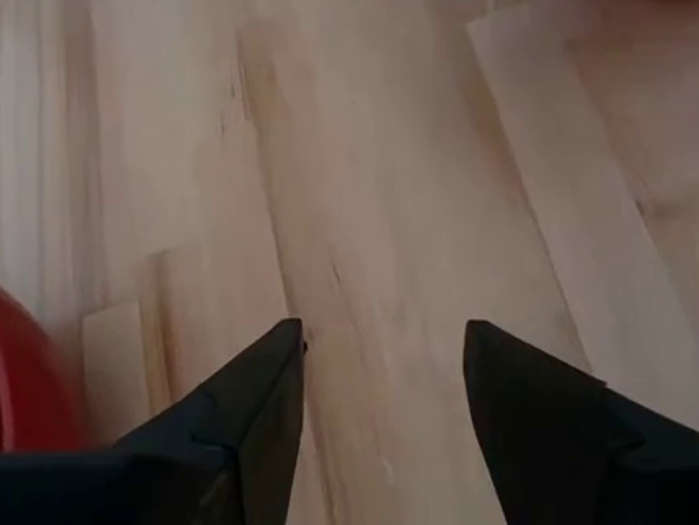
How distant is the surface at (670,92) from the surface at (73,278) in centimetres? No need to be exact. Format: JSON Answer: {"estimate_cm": 37}
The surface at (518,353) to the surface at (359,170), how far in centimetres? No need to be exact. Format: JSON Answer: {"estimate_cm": 23}
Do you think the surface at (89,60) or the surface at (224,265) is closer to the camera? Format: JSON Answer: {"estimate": "surface at (224,265)"}
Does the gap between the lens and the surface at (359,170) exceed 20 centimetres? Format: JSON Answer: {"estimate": true}
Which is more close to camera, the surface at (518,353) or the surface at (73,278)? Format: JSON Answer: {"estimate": "surface at (518,353)"}
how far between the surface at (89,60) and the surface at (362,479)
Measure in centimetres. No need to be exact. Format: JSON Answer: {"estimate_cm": 35}
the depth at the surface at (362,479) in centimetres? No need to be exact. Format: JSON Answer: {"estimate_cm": 27}
